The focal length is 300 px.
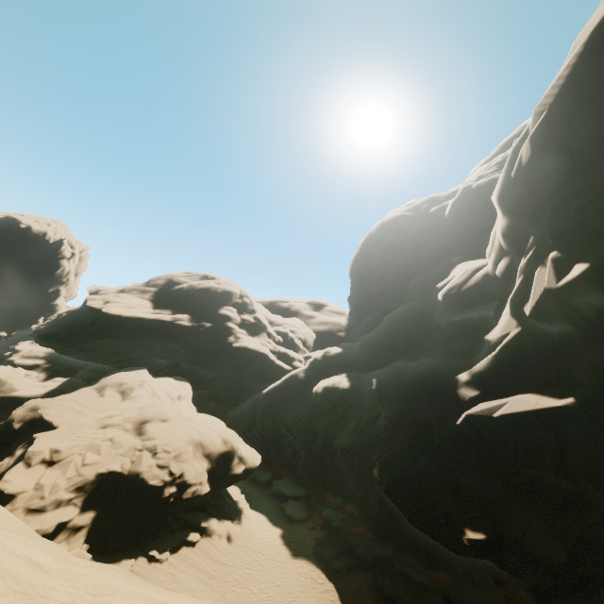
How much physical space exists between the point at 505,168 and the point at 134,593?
2661cm

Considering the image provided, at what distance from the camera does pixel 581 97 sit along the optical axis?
580 inches

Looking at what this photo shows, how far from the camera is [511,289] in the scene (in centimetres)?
2403

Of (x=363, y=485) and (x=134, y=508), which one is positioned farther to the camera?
(x=363, y=485)

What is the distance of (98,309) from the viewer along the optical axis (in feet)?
113

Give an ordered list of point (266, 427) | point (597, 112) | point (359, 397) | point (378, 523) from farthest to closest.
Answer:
1. point (266, 427)
2. point (359, 397)
3. point (378, 523)
4. point (597, 112)

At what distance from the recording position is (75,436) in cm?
1983

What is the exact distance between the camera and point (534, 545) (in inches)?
515

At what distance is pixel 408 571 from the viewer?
20094 millimetres

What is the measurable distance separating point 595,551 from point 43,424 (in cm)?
3130

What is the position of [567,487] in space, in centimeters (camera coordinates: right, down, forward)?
(1314, 917, 1494)

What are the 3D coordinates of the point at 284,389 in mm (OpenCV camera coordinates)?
(-2484, 12421, 42969)

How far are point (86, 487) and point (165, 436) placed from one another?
514 cm

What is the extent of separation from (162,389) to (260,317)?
2575 centimetres

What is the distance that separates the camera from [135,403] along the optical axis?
81.3 feet

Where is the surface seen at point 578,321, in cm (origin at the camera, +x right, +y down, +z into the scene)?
(1381, 96, 1505)

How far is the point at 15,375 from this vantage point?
154 feet

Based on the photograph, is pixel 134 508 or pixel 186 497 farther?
pixel 186 497

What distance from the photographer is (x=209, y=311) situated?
144 feet

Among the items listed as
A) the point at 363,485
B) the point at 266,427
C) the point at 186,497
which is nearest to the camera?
the point at 186,497

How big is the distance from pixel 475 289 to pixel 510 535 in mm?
19520

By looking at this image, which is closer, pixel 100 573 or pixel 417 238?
pixel 100 573

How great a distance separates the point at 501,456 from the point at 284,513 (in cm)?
2109
